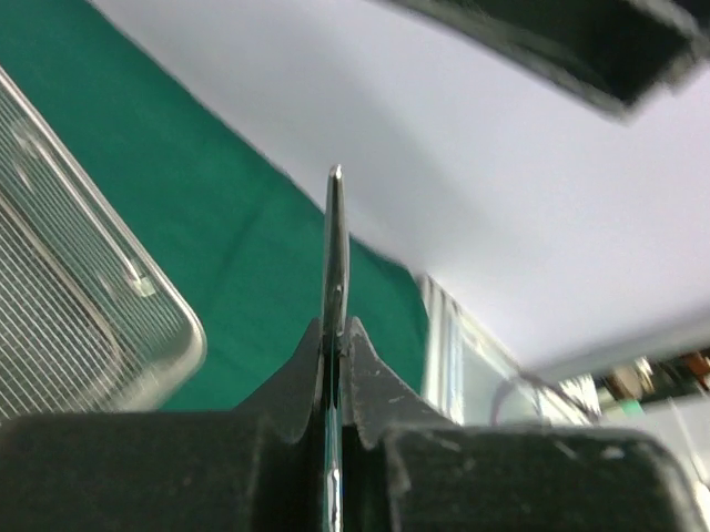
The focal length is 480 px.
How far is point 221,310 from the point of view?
0.42 meters

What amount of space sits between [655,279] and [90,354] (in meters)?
0.71

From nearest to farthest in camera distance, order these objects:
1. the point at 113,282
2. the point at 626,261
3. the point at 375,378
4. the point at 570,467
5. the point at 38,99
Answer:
the point at 570,467
the point at 375,378
the point at 113,282
the point at 38,99
the point at 626,261

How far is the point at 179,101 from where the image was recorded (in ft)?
1.66

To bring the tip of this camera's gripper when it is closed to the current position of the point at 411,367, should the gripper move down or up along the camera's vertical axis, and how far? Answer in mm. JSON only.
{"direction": "down", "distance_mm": 105}

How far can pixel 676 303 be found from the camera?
709 millimetres

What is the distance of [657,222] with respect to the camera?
0.62 m

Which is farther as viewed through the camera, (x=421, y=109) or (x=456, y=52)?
(x=421, y=109)

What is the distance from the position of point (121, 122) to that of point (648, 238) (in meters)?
0.64

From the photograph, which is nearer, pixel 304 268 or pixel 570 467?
pixel 570 467

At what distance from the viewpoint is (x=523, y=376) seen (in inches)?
32.64

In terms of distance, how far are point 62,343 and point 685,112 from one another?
625 millimetres

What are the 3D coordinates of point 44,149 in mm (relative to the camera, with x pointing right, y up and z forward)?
(-201, 76, 300)

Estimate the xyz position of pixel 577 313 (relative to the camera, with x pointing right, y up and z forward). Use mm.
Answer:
(343, -73, 754)

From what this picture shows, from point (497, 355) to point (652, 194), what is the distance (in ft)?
1.10

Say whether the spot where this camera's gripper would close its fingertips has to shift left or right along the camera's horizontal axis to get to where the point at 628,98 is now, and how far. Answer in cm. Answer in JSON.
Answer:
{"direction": "right", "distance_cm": 7.6}

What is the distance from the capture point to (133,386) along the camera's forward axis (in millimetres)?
332

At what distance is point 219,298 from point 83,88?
22.5 cm

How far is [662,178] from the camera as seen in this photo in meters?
0.58

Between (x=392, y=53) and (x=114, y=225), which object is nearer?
(x=114, y=225)

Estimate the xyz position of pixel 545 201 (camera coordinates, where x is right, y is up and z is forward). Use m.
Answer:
(0.243, 0.083, 0.624)

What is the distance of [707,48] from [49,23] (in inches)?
19.84

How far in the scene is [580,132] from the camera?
554mm

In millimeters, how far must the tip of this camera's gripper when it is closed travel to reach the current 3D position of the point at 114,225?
225

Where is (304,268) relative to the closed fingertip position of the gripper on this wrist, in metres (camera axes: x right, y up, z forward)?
(-0.051, 0.016, 0.384)

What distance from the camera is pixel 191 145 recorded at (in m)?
0.49

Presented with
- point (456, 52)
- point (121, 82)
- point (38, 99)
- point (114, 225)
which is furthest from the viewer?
point (456, 52)
